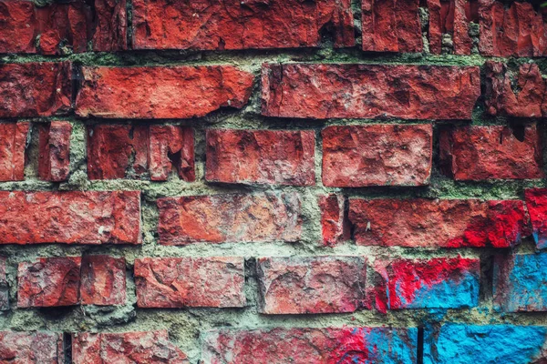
object length the red brick at pixel (369, 91) ... 25.0 centimetres
the red brick at pixel (369, 91) range from camera ... 96.8 centimetres
